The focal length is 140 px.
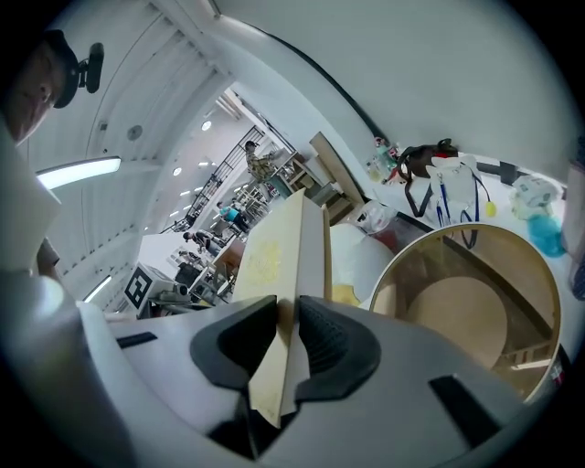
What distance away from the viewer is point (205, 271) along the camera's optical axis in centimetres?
273.4

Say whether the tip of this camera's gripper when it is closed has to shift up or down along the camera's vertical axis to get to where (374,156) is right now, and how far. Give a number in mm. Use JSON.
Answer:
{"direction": "up", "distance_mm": 629}

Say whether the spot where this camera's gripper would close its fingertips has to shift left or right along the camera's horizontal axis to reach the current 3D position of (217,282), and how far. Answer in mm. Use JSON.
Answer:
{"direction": "left", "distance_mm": 1312}

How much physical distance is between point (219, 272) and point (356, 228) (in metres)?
2.344

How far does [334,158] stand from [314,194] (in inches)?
40.78

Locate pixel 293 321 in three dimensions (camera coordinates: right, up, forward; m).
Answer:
(0.003, -0.073, 0.099)

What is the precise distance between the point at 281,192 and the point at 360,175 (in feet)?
6.327

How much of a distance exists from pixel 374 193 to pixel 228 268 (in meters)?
2.454

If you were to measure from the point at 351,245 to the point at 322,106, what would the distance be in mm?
1044

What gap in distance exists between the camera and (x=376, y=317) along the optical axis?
0.210 feet

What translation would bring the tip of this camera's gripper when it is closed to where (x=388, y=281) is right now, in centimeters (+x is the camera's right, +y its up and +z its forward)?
(38.4, -14.8, 34.6)

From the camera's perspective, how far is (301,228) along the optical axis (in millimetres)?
127

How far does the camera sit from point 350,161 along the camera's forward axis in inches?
45.46

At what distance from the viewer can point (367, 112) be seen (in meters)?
0.787

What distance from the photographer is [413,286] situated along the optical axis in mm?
480

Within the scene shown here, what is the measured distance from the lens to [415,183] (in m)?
0.660

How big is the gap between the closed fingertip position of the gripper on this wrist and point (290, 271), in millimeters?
21

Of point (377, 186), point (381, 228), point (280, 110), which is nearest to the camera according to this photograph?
point (381, 228)

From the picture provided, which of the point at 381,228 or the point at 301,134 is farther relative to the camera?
the point at 301,134

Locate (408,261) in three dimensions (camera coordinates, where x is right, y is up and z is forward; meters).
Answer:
(0.471, -0.128, 0.449)

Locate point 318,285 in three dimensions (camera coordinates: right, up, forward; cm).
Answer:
(2.5, -5.0, 11.8)

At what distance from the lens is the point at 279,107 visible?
1.479m

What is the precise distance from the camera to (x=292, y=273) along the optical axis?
0.114 metres

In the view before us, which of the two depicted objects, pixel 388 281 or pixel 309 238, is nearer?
pixel 309 238

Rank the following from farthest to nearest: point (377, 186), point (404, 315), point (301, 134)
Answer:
1. point (301, 134)
2. point (377, 186)
3. point (404, 315)

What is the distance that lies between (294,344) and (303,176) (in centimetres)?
320.7
